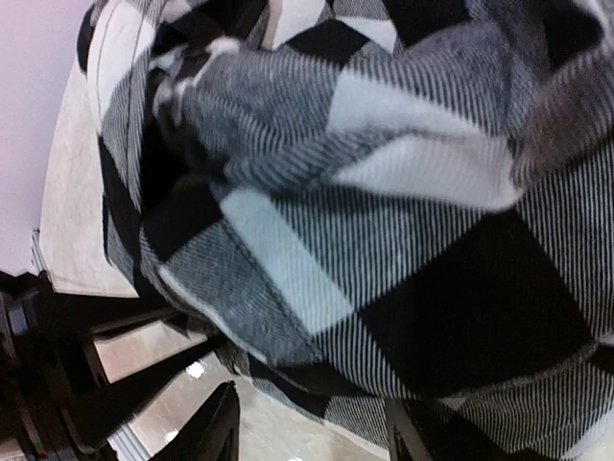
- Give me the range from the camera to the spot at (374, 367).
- Around 6.3 centimeters
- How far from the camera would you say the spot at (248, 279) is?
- Around 7.3 centimeters
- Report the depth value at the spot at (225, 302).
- Around 7.4 centimeters
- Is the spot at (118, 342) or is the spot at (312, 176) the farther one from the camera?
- The spot at (118, 342)
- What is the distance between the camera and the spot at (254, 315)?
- Around 7.3 centimeters
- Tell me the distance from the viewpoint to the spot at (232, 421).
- Around 8.8 centimeters
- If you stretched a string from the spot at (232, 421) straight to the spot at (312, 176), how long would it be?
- Around 7.8 centimeters
